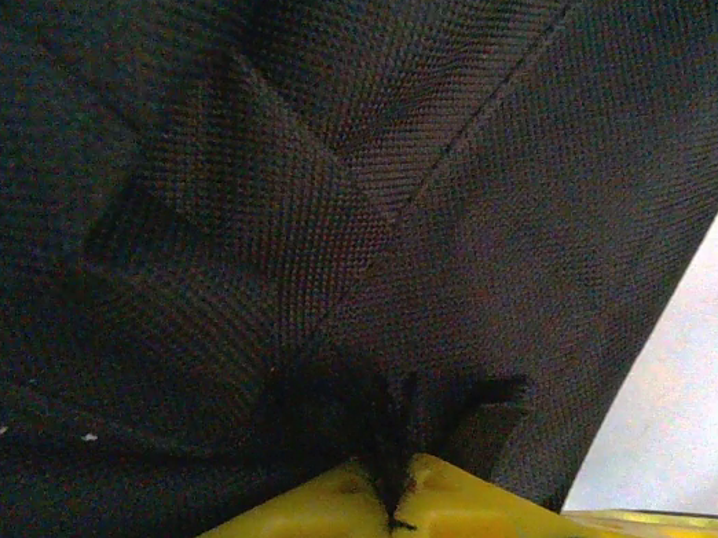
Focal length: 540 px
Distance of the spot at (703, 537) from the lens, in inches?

3.3 inches

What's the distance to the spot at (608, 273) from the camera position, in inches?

4.0 inches

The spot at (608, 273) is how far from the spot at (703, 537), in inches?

1.9 inches

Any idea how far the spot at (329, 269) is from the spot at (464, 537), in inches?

1.6 inches

